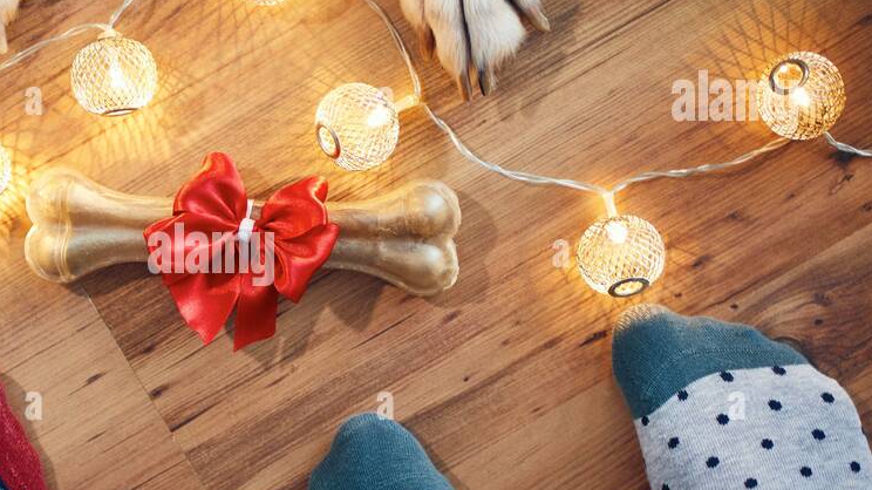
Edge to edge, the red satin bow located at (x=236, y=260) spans 7.6 cm.
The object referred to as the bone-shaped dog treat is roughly 17.6 cm long.
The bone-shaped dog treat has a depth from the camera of 67.2 cm.
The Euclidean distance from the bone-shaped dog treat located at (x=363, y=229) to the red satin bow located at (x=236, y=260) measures 5.5 cm.
